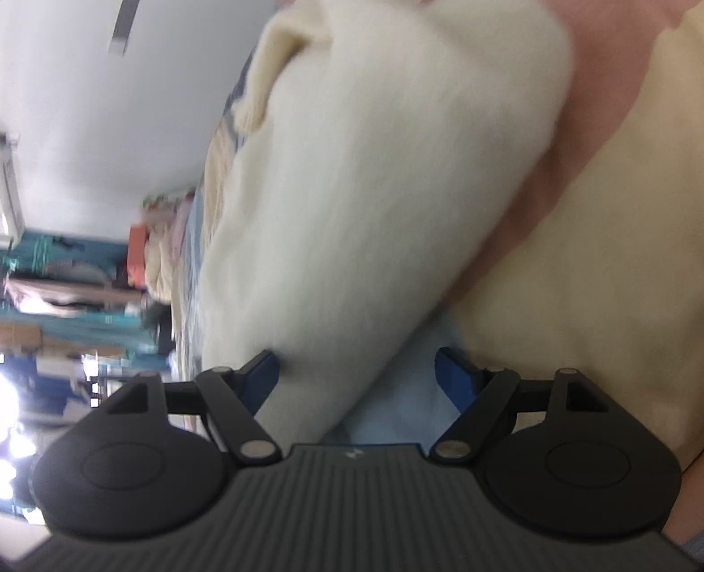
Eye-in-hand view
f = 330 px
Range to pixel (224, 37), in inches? Around 45.1 in
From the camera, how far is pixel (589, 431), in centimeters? Around 5.4 cm
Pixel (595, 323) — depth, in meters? Around 0.098 m
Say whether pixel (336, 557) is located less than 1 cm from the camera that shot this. No
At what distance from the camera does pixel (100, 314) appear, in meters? Around 1.498 m
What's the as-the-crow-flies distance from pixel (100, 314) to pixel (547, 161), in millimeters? Around 2058 mm
